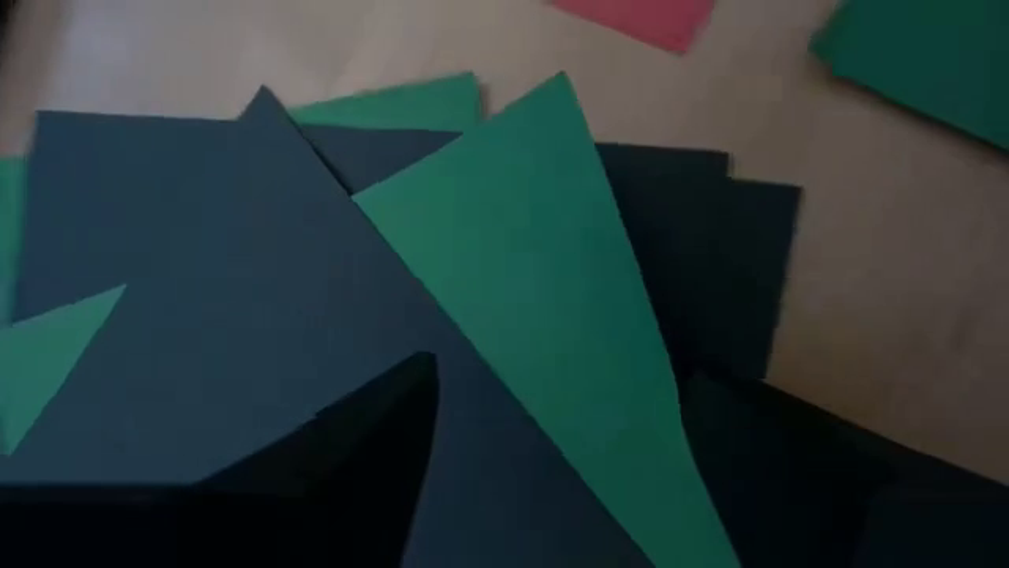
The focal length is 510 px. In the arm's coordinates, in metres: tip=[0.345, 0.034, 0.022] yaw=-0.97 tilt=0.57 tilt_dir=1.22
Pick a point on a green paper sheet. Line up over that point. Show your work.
Green paper sheet: at (43, 344)
Where the gripper would land: (576, 373)
Offset right in the image ≈ -0.237 m
Offset up in the image ≈ 0.007 m
Image right, in the arm's axes = (cos(yaw), sin(yaw)) = (cos(-0.97), sin(-0.97)) = (0.565, -0.825)
Image up, in the arm's axes = (-sin(yaw), cos(yaw)) = (0.825, 0.565)
Move = offset right · image right + offset up · image up = -0.237 · (0.565, -0.825) + 0.007 · (0.825, 0.565) = (-0.128, 0.199) m
New position = tip + move = (0.345, 0.034) + (-0.128, 0.199) = (0.217, 0.233) m
Length of the move = √((-0.128)² + 0.199²) = 0.237 m
Already lined up (within 0.02 m)? 0.237 ≥ 0.02, so no
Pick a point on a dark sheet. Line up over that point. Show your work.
Dark sheet: at (254, 328)
Where the gripper would land: (576, 373)
Offset right in the image ≈ -0.110 m
Offset up in the image ≈ 0.013 m
Image right, in the arm's axes = (cos(yaw), sin(yaw)) = (cos(-0.97), sin(-0.97)) = (0.565, -0.825)
Image up, in the arm's axes = (-sin(yaw), cos(yaw)) = (0.825, 0.565)
Move = offset right · image right + offset up · image up = -0.110 · (0.565, -0.825) + 0.013 · (0.825, 0.565) = (-0.051, 0.098) m
New position = tip + move = (0.345, 0.034) + (-0.051, 0.098) = (0.294, 0.132) m
Length of the move = √((-0.051)² + 0.098²) = 0.110 m
Already lined up (within 0.02 m)? 0.110 ≥ 0.02, so no
